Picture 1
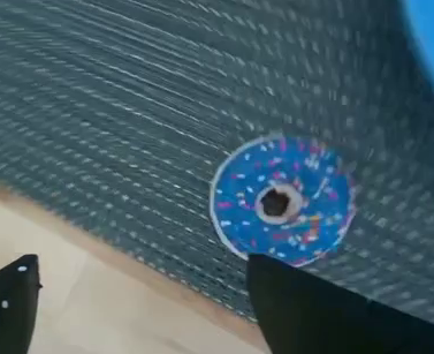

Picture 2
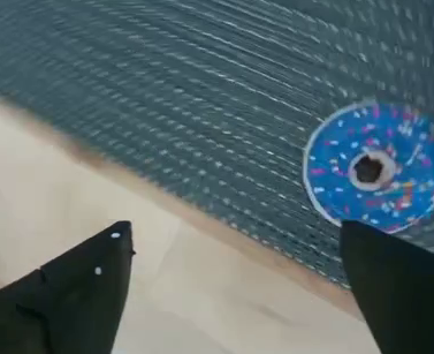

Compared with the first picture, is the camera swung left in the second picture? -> yes
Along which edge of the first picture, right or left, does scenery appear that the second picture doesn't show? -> right
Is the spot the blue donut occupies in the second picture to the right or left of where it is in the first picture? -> right
